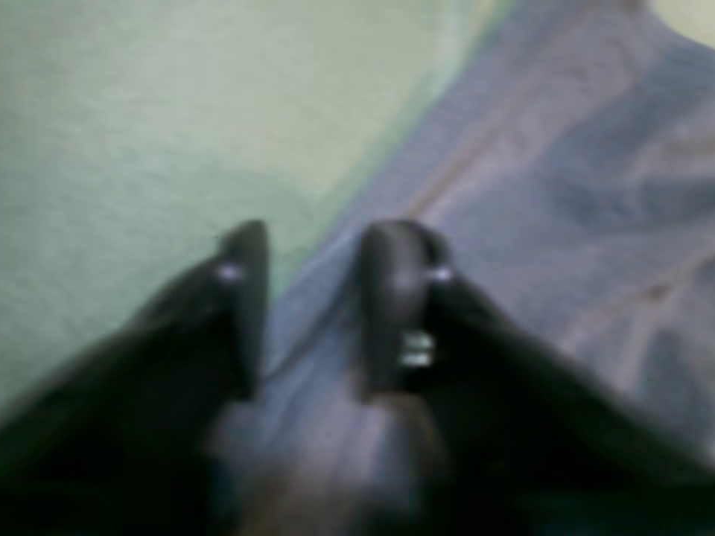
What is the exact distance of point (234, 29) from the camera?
99 millimetres

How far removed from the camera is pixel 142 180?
0.300 ft

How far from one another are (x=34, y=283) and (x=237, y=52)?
0.237 ft

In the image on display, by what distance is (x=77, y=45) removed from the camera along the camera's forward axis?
0.086 metres

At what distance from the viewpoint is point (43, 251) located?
0.276ft

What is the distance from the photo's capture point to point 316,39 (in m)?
0.106

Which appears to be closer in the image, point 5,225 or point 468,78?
point 5,225

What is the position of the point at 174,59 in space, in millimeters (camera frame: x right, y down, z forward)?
(-44, -50, 93)

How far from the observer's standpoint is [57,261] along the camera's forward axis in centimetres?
8.5

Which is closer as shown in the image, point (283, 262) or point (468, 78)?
point (283, 262)

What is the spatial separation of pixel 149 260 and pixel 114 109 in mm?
36

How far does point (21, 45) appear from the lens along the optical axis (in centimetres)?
8.2

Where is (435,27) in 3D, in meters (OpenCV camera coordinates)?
(0.022, -0.070, 0.121)

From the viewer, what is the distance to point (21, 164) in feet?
0.269

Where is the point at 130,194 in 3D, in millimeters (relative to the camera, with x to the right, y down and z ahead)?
(-53, -17, 90)

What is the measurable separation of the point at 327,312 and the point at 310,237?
20 millimetres

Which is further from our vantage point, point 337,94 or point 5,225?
point 337,94

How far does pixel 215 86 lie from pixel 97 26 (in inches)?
1.11

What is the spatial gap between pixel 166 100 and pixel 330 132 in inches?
1.62

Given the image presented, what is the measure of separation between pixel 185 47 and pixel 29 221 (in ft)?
0.177

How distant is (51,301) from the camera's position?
3.34 inches
